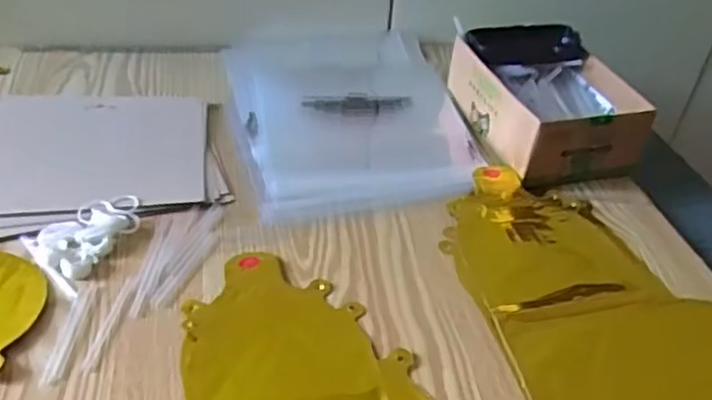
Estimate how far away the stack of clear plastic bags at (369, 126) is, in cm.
69.1
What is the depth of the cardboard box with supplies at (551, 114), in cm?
65.6
